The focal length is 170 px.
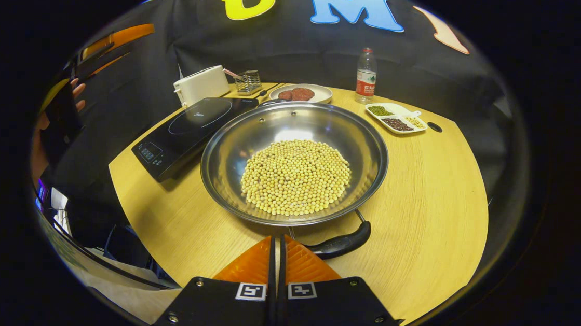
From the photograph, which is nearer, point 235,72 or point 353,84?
point 353,84

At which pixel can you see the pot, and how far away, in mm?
(294, 161), 276 mm

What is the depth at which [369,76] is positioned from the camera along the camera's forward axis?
1.310ft

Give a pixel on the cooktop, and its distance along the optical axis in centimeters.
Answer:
(191,127), 34.5 centimeters

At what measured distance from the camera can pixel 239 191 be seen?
0.768 ft

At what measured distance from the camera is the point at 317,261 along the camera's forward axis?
0.094 meters

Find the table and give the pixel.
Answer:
[425, 197]

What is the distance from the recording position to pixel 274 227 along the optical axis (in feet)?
0.682

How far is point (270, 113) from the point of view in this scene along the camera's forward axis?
0.306 meters

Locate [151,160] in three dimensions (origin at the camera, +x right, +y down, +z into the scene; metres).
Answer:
(-0.299, -0.011, 0.267)

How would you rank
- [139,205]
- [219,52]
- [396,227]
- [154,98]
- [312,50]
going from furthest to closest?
[154,98] → [219,52] → [312,50] → [139,205] → [396,227]

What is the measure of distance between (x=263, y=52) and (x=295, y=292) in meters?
0.841

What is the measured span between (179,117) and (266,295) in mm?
531

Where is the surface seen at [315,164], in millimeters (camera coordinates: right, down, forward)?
(42, 2, 269)

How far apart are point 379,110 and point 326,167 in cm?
32.0

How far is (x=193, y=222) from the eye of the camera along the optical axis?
0.215 m

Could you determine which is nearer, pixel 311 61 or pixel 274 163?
pixel 274 163

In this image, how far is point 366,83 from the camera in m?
0.419

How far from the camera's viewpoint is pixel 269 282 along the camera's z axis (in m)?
0.071

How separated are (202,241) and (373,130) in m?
0.316
